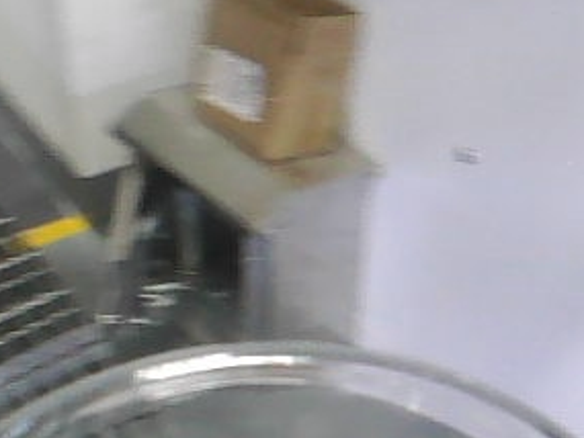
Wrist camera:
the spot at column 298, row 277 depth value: 4.8 feet
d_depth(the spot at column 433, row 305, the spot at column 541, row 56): 1.0 feet
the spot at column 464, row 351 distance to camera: 4.6 feet
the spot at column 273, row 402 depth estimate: 0.3 feet
